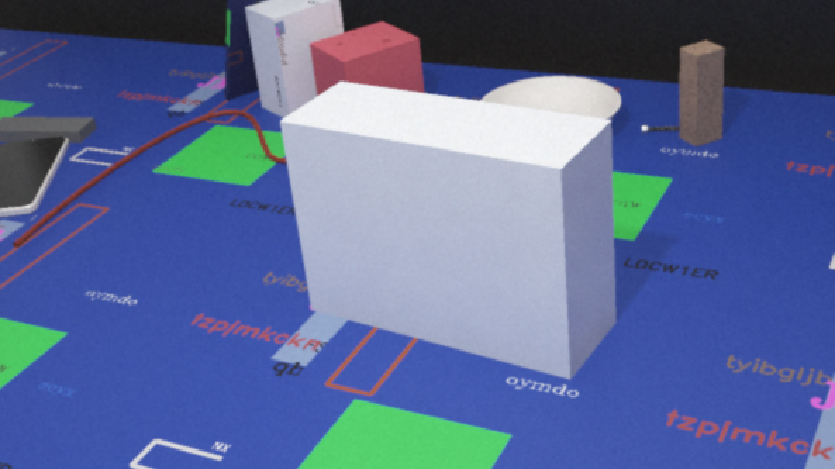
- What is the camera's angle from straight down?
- About 61 degrees
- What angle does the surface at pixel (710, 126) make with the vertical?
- About 0 degrees
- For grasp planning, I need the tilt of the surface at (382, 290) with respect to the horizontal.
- About 90 degrees
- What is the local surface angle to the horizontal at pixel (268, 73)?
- About 90 degrees
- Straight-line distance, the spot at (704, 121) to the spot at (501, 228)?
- About 360mm
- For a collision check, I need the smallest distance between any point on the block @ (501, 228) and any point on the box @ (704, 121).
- About 272mm
